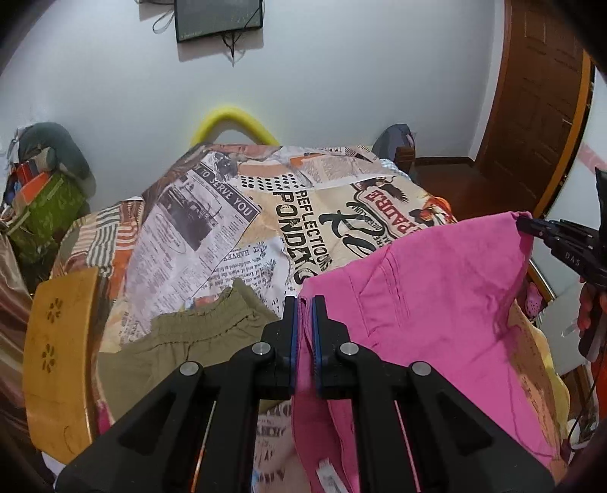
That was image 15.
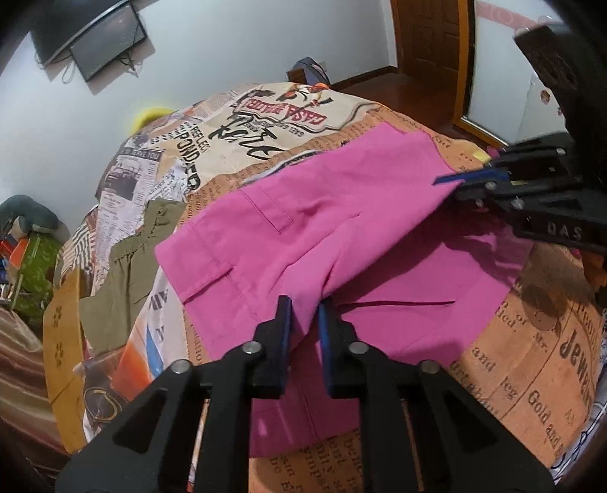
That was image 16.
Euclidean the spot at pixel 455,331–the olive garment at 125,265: 18.3 inches
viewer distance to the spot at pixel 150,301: 8.1 inches
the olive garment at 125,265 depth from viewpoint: 12.9 inches
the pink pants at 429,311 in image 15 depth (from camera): 5.1 inches
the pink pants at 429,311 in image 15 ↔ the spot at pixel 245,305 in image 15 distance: 9.7 inches
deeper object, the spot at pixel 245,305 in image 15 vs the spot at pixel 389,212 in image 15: the spot at pixel 389,212 in image 15
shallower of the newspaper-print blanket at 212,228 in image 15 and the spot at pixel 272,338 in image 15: the spot at pixel 272,338 in image 15
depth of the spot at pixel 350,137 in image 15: 52.7 inches
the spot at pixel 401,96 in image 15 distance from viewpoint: 46.7 inches
